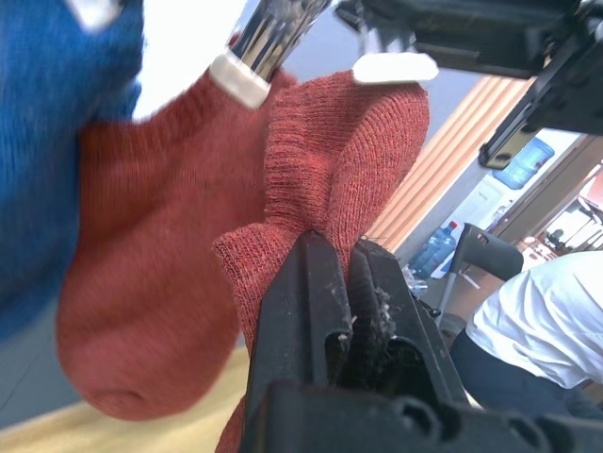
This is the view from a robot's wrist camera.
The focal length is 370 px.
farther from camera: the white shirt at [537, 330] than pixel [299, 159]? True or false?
True.

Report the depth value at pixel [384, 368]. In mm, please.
66 mm.

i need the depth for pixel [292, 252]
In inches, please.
3.4 in.

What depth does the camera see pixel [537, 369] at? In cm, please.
95.8 cm.

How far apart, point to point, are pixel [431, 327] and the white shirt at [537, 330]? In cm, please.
109.6 cm.

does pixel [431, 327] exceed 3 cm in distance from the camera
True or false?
True.

